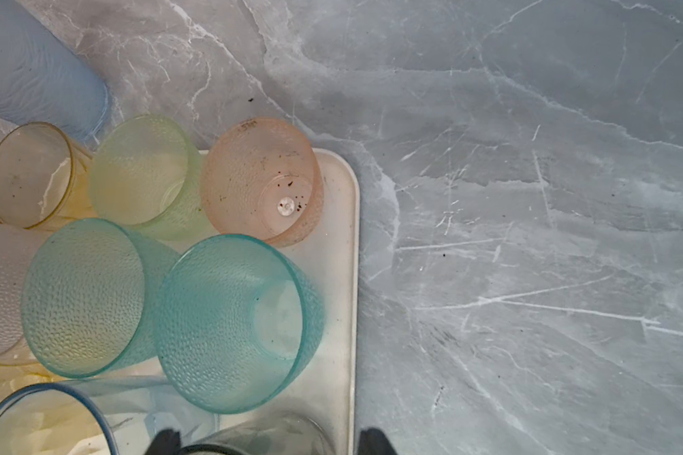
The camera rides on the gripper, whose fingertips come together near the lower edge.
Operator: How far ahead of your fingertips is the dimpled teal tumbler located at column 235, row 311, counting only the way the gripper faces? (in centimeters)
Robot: That'd be 11 cm.
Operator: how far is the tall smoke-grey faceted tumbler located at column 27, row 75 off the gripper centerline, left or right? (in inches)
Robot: About 7 in left.
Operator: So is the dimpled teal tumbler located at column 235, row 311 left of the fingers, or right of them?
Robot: My answer: left.
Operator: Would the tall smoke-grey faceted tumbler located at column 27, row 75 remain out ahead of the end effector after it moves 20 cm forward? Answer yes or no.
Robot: Yes.
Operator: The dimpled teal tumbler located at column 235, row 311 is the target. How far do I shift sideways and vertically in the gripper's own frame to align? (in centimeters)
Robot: Move the gripper 2 cm left and 6 cm down.
